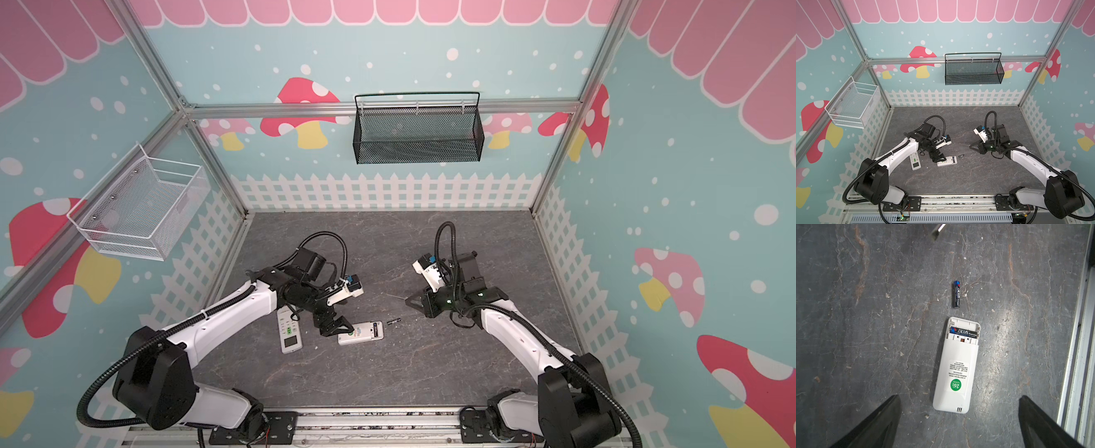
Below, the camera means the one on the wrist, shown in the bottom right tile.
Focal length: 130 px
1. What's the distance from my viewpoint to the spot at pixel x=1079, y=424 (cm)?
Its depth is about 20.1 cm.
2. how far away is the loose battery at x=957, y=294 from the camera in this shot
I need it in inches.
I'd estimate 7.9 in.
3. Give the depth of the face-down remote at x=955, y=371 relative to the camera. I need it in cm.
I'd estimate 18.3 cm.
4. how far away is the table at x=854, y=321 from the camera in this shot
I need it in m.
0.201 m, roughly.
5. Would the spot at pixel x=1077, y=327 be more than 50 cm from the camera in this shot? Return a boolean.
false
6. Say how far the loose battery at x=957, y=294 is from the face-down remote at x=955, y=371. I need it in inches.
About 4.5 in.
